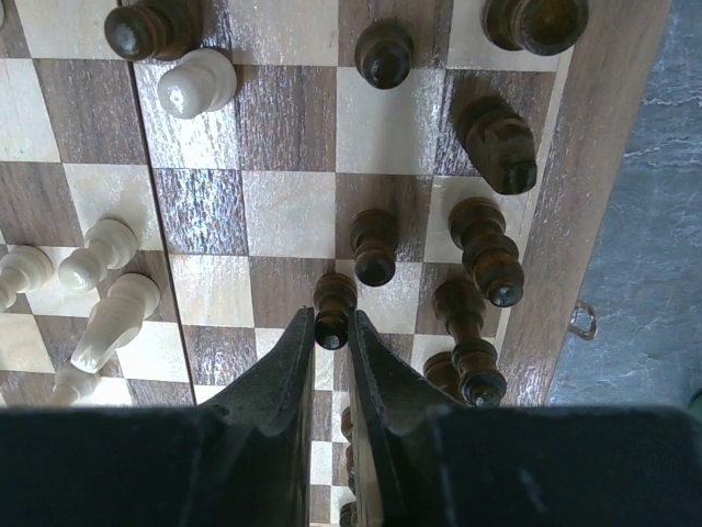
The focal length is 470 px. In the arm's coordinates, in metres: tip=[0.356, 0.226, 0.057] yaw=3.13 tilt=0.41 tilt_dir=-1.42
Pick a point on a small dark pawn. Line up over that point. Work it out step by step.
Small dark pawn: pixel (373, 233)
Going straight down, the gripper lands at: (334, 299)
Offset right in the image ≈ 0.013 m
Offset up in the image ≈ 0.025 m
Image right, in the arm's axes = (cos(yaw), sin(yaw)) = (cos(3.13), sin(3.13)) = (-1.000, 0.012)
Image up, in the arm's axes = (-sin(yaw), cos(yaw)) = (-0.012, -1.000)
Move = offset right × image right + offset up × image up = 0.013 × (-1.000, 0.012) + 0.025 × (-0.012, -1.000) = (-0.013, -0.025) m
Goal = tip + move = (0.356, 0.226) + (-0.013, -0.025) = (0.343, 0.201) m
Length of the move = √((-0.013)² + (-0.025)²) = 0.028 m
Already lined up (within 0.02 m)? 0.028 ≥ 0.02, so no
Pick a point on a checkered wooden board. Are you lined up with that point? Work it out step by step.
Checkered wooden board: pixel (21, 153)
Going straight down, the gripper lands at: (334, 299)
Offset right in the image ≈ -0.100 m
Offset up in the image ≈ 0.049 m
Image right, in the arm's axes = (cos(yaw), sin(yaw)) = (cos(3.13), sin(3.13)) = (-1.000, 0.012)
Image up, in the arm's axes = (-sin(yaw), cos(yaw)) = (-0.012, -1.000)
Move = offset right × image right + offset up × image up = -0.100 × (-1.000, 0.012) + 0.049 × (-0.012, -1.000) = (0.099, -0.050) m
Goal = tip + move = (0.356, 0.226) + (0.099, -0.050) = (0.455, 0.176) m
Length of the move = √(0.099² + (-0.050)²) = 0.111 m
Lined up (within 0.02 m)? 0.111 ≥ 0.02, so no
